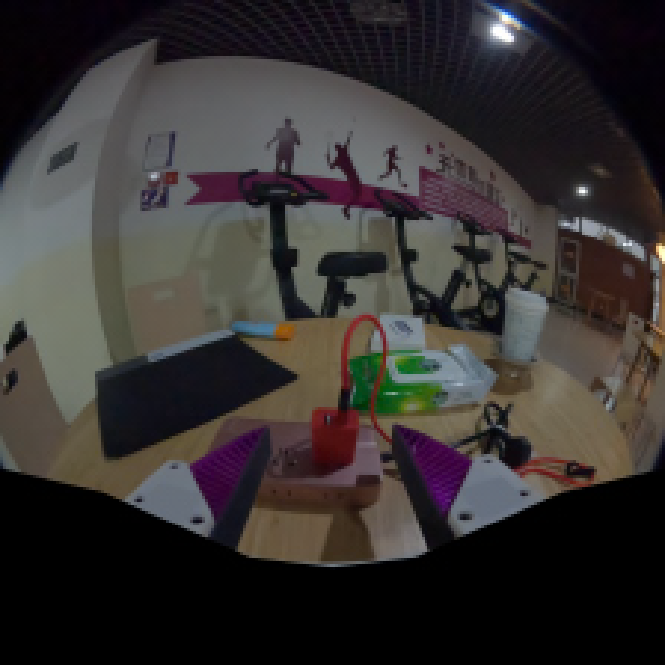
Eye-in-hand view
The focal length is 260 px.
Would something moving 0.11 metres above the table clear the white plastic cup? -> no
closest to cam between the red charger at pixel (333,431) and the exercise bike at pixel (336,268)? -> the red charger
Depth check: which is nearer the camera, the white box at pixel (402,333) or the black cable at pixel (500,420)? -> the black cable
